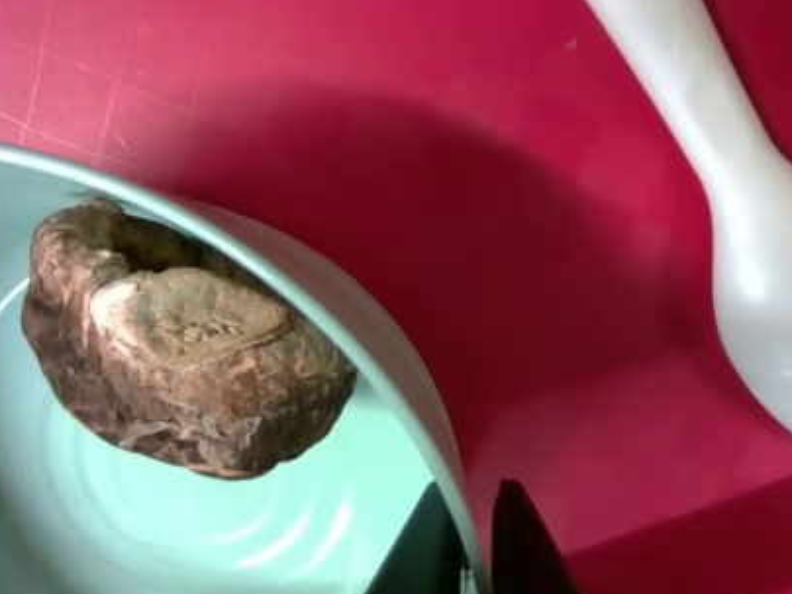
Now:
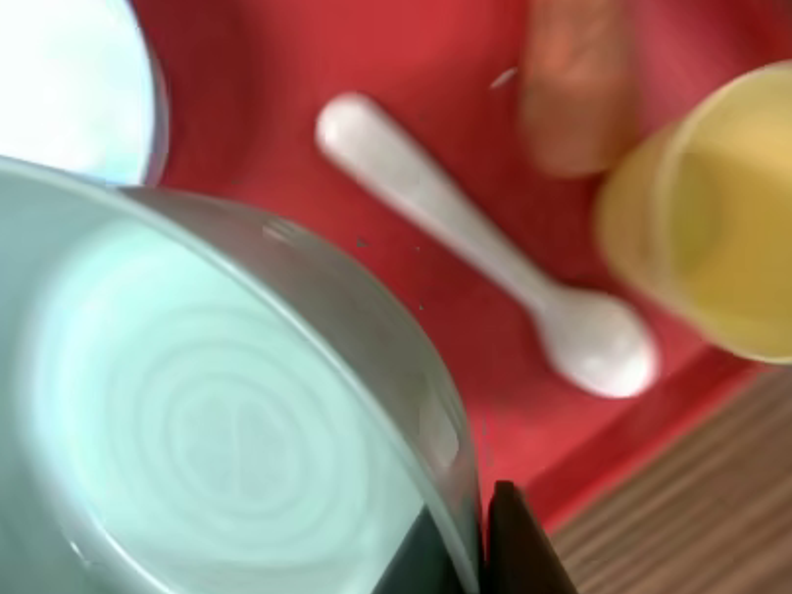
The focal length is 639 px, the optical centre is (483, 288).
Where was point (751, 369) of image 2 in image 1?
out of view
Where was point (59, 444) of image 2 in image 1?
out of view
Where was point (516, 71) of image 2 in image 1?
out of view
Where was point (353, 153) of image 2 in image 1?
out of view
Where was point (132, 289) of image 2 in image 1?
out of view
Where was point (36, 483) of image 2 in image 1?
out of view
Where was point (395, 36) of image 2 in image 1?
out of view
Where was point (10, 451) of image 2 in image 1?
out of view
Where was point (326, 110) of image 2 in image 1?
out of view
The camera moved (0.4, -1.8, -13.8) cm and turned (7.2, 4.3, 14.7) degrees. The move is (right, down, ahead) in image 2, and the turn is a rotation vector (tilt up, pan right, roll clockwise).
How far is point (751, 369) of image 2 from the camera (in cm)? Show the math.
In image 1: out of view, so can't triangulate
Depth ≈ 24.2 cm
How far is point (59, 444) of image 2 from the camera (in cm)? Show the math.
In image 1: out of view, so can't triangulate
Depth ≈ 12.6 cm
